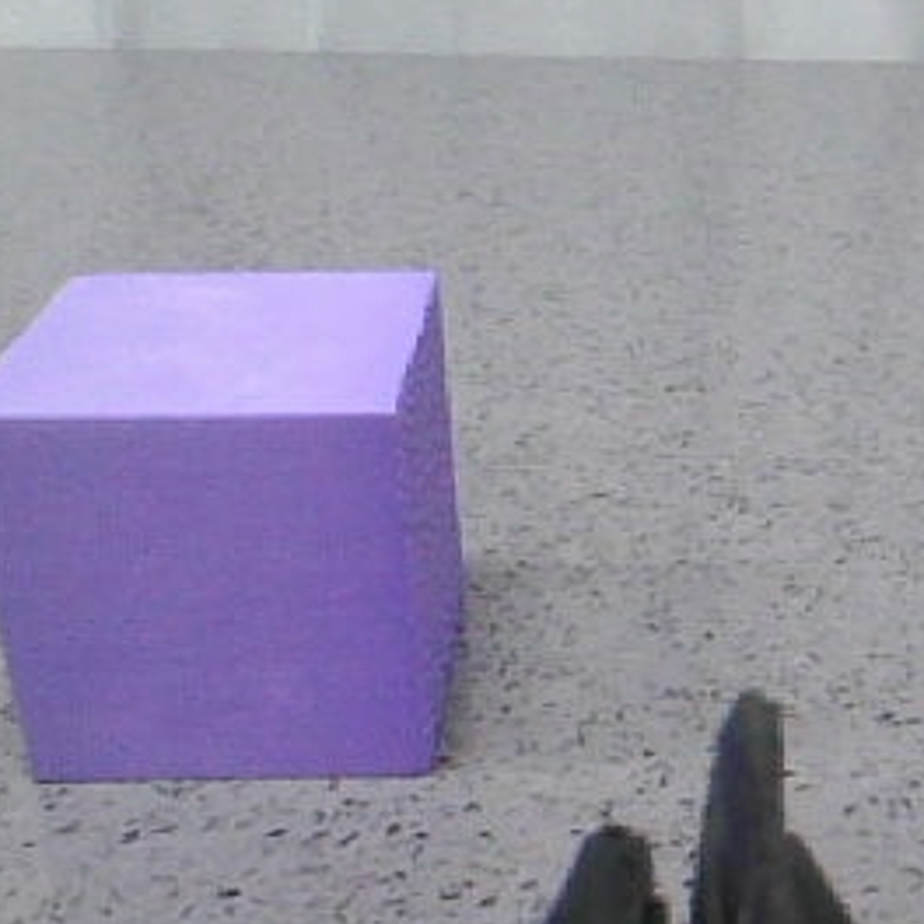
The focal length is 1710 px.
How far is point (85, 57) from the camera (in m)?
0.73
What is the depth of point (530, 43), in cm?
73.3
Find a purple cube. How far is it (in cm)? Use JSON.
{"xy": [208, 460], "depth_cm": 23.4}
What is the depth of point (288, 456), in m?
0.23
